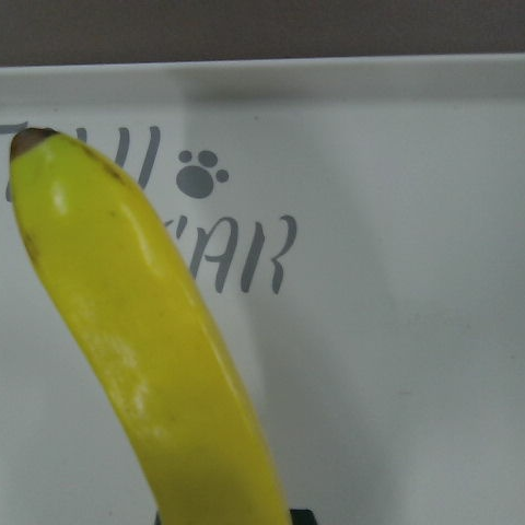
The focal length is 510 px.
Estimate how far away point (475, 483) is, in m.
0.18
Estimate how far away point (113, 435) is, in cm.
18.7
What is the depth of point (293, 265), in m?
0.19
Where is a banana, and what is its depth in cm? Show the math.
Pixel: (108, 265)
Edges: (88, 361), (204, 303)
Size in the image = √((204 − 88)² + (361 − 303)²) = 130 px
Actual size ≈ 3.5 cm
Depth = focal length × actual size ÷ size in the image = 510 × 3.5 ÷ 130 = 13.7 cm
